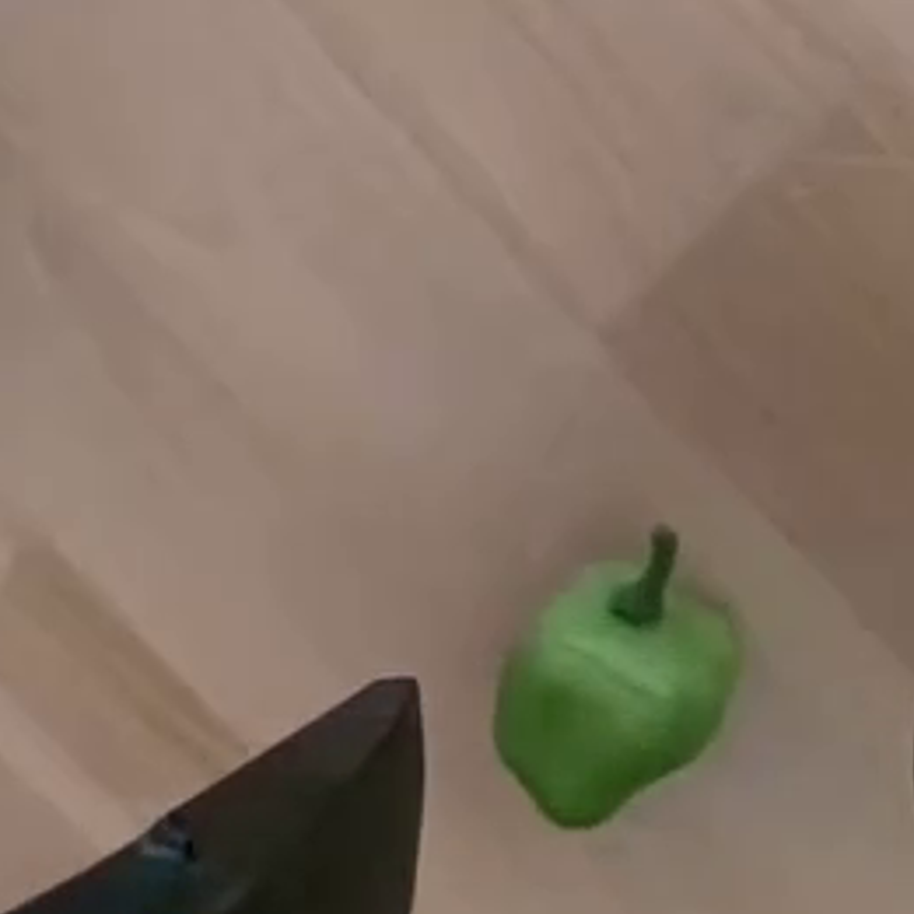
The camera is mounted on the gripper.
> Checking: how far is the small green pepper from my camera right now? A rough figure will do. Tell me briefly.
14 cm or so.
> gripper aperture needed for the small green pepper? A rough figure will do. Tell me briefly.
Approximately 4 cm.
